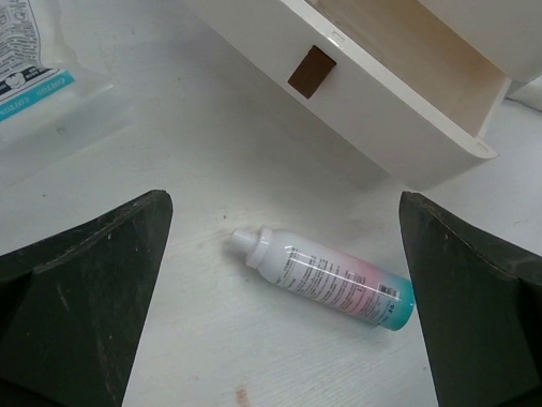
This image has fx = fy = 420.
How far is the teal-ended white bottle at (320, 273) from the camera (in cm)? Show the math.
Real span ≈ 4.2 cm
Endpoints: (310, 299), (331, 249)
Apparent span = √((331 - 310)² + (299 - 249)²) = 54 px
Depth = focal length × real span / apparent span = 420 × 4.2 / 54 = 32.7 cm
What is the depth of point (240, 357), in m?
0.32
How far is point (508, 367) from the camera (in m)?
0.07
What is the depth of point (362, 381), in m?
0.34
